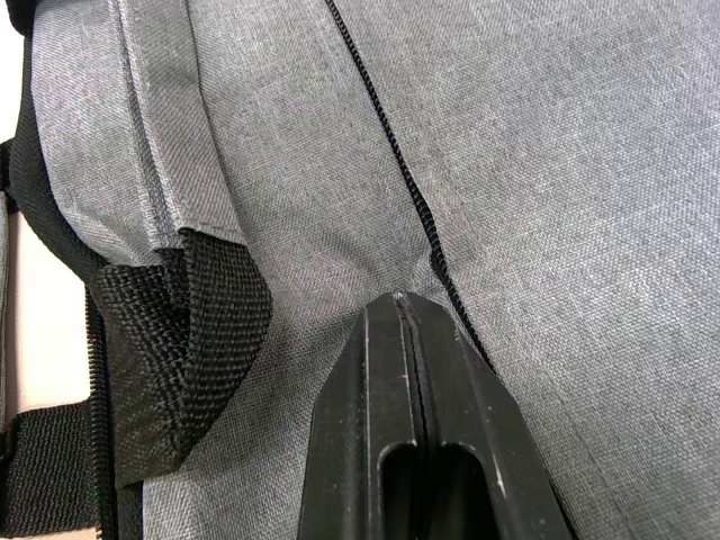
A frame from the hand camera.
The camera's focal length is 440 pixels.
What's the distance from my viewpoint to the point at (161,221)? From the viewpoint of this photo, the point at (161,221) is 8.7 cm away.
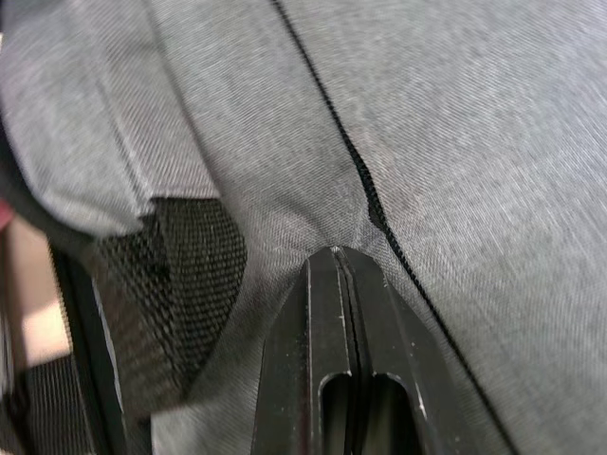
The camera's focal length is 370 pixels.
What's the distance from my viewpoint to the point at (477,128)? From the viewpoint of this photo, the point at (477,128) is 9.6 cm away.
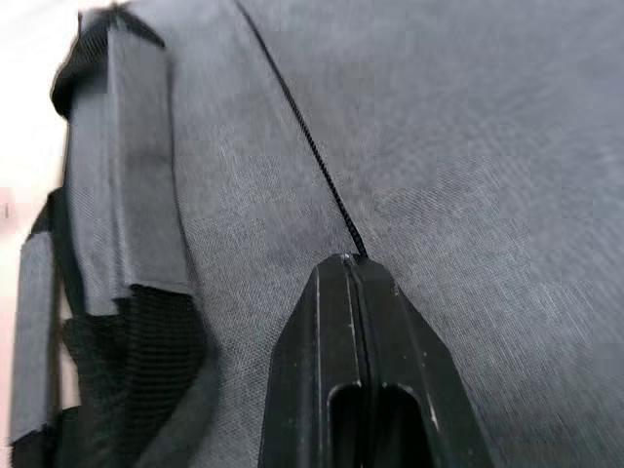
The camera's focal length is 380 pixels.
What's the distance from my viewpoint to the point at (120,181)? From the viewpoint of this photo, the point at (120,181) is 10.5 cm away.
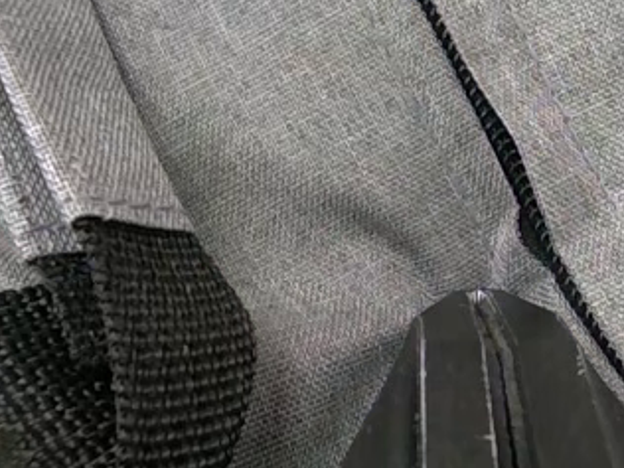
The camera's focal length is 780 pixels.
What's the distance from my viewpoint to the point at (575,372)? From the viewpoint of this photo, the point at (575,372) is 7.0 cm away.
